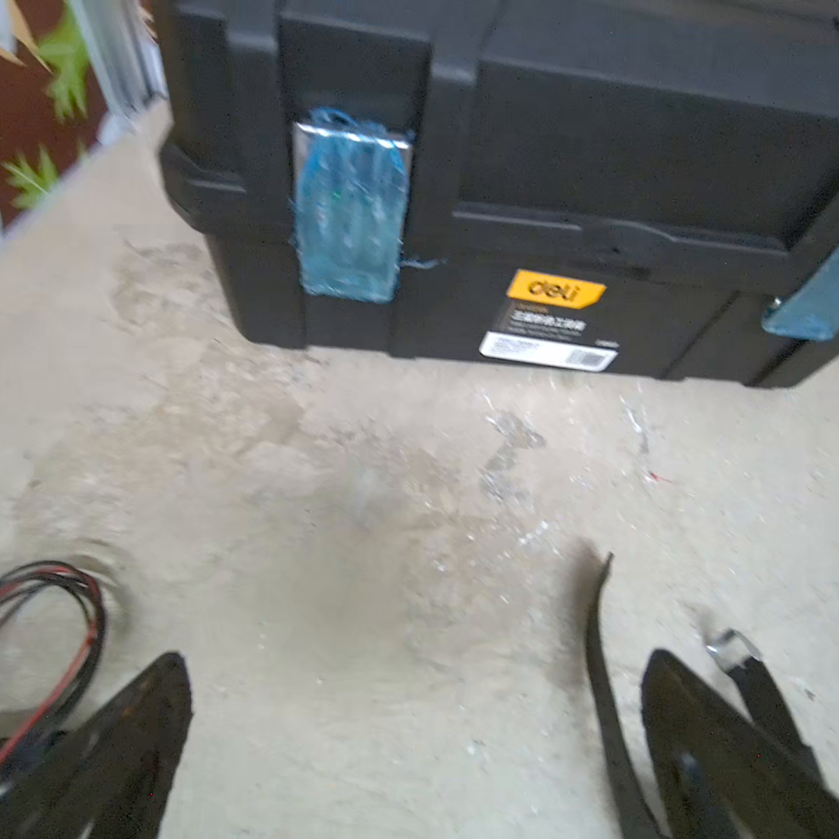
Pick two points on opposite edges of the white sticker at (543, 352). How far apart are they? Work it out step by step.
Actual size ≈ 8.7 cm
Edges: (481, 343), (610, 363)
Size in the image = √((610 - 481)² + (363 - 343)²) = 131 px
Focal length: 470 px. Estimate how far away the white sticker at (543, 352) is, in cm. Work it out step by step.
Distance = focal length × actual size / size in the image = 470 × 8.7 / 131 = 31.2 cm
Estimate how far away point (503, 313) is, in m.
0.27
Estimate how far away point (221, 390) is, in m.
0.28
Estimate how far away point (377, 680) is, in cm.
21.1
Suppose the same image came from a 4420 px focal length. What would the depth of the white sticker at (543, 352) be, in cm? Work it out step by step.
Distance = focal length × actual size / size in the image = 4420 × 8.7 / 131 = 293.5 cm
